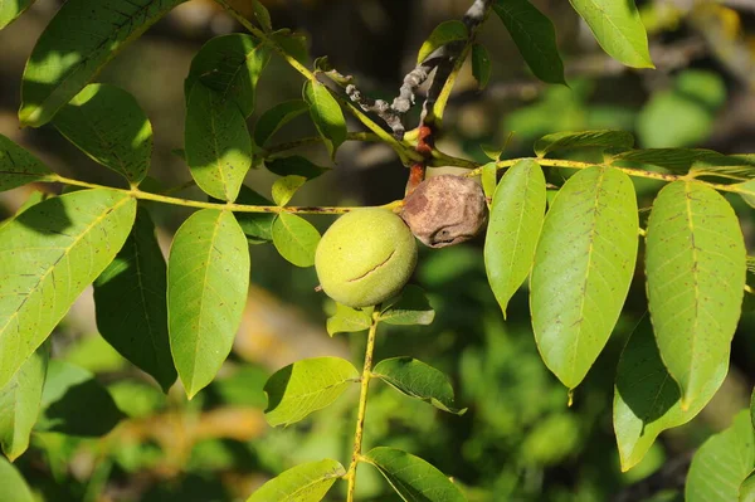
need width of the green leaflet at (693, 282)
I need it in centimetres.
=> 3.5
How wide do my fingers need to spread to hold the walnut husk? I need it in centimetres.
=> 3.7
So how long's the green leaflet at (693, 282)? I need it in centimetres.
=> 8.0
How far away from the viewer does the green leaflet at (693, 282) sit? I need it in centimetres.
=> 46.6
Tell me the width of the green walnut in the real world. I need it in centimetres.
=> 4.0
